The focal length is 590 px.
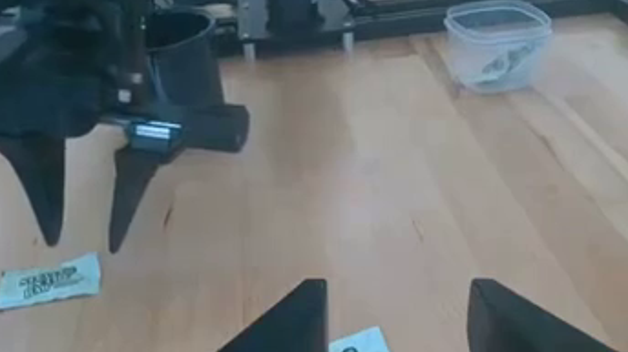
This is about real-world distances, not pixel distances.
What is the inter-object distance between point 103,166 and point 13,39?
202 millimetres

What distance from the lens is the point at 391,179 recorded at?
1.431ft

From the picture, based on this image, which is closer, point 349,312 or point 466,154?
point 349,312

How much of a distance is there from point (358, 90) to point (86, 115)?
329mm

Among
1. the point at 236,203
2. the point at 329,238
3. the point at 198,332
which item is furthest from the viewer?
the point at 236,203

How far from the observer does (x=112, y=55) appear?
0.304 meters

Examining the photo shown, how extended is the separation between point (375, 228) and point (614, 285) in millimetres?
149

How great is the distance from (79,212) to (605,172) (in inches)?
15.23

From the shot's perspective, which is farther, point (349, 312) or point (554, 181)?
point (554, 181)

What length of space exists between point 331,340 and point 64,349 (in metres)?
0.148

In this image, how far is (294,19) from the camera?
665mm

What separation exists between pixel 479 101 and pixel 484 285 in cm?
45.5

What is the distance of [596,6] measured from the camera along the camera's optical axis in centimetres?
69.4

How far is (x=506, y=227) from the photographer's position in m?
0.376

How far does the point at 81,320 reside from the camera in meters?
0.345

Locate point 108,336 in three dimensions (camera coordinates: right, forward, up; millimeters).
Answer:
(-114, 331, -90)

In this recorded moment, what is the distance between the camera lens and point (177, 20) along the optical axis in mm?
528

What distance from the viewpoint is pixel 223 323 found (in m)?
0.329

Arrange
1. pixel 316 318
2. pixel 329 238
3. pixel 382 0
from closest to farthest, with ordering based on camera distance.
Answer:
pixel 316 318 → pixel 329 238 → pixel 382 0

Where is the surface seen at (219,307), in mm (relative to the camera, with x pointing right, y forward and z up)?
(-54, 341, -77)

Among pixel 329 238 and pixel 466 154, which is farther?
pixel 466 154

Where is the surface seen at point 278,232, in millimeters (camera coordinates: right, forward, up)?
(-23, 396, -39)

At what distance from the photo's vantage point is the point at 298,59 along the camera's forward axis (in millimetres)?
660
